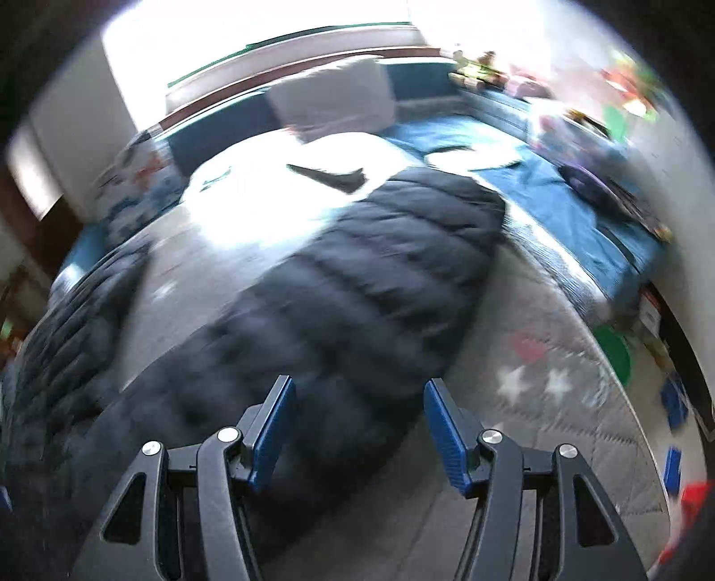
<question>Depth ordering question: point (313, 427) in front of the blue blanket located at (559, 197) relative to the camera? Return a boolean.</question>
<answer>true</answer>
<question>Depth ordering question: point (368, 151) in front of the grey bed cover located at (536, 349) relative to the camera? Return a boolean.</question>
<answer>false</answer>
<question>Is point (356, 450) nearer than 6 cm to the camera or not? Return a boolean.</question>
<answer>false</answer>
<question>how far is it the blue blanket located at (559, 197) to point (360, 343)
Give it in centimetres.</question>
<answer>Straight line: 84.5 cm.</answer>
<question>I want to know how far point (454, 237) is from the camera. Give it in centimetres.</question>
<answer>Estimated at 18.0 cm.</answer>
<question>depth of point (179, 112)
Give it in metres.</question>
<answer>About 1.005 m.</answer>
